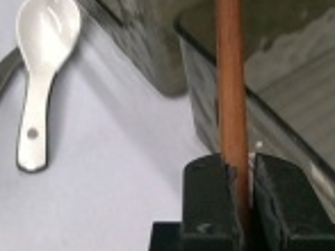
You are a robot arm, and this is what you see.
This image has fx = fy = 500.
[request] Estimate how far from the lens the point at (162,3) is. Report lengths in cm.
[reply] about 24.3 cm
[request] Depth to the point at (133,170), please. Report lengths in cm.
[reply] about 26.8 cm
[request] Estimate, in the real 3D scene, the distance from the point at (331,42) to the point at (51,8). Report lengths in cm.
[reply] about 18.5 cm
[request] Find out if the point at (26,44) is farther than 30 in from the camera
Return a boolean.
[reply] false
